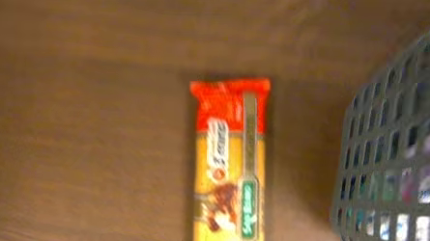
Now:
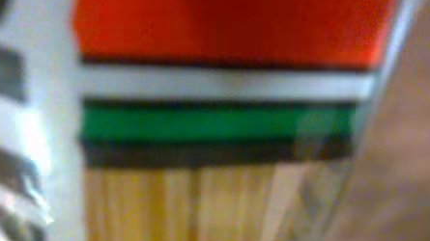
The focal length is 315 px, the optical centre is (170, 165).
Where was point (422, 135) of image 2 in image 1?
[265, 50]
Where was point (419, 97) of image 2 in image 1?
[253, 32]
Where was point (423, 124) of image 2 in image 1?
[262, 45]
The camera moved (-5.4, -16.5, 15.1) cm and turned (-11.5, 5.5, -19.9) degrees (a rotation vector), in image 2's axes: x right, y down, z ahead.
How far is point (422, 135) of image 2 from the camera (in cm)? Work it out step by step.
Match in image 1: (265, 50)
Lens distortion: too large to triangulate
Depth: about 24.8 cm
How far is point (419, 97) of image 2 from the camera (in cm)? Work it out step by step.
Match in image 1: (253, 32)
Lens distortion: too large to triangulate
Depth: about 24.4 cm
